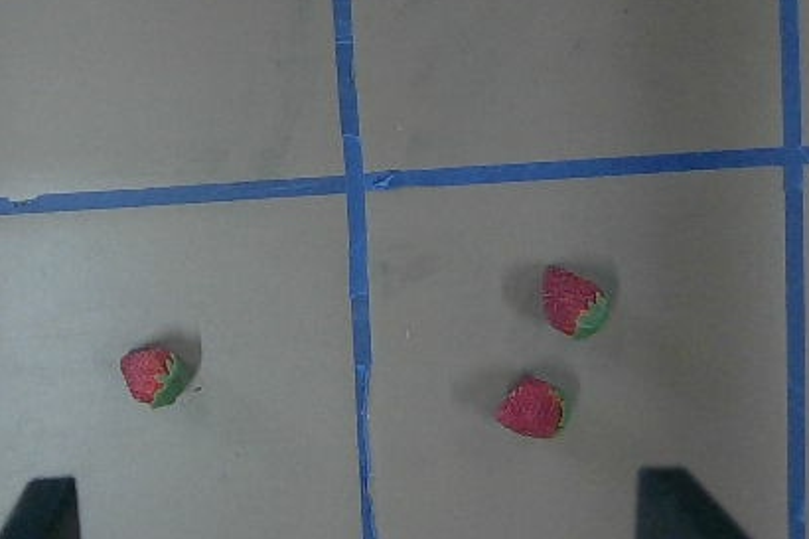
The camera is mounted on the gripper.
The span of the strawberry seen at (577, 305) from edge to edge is 0.035m.
